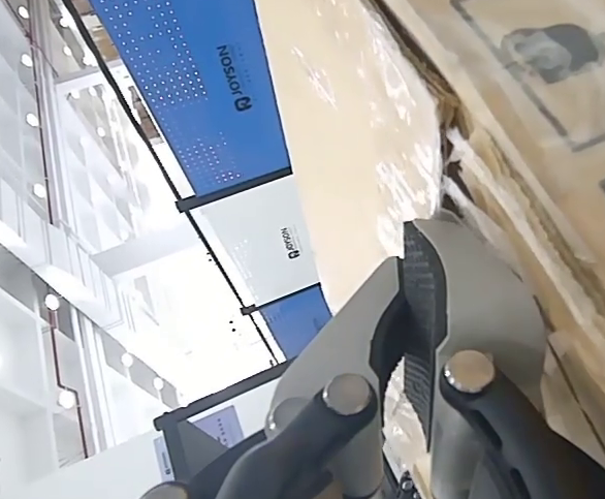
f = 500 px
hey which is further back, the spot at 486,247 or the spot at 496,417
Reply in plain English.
That would be the spot at 486,247.
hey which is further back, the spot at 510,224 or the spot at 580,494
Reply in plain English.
That would be the spot at 510,224.
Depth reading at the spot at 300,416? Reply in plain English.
About 85 mm from the camera.
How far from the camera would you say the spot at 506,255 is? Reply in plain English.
It's roughly 94 mm from the lens.
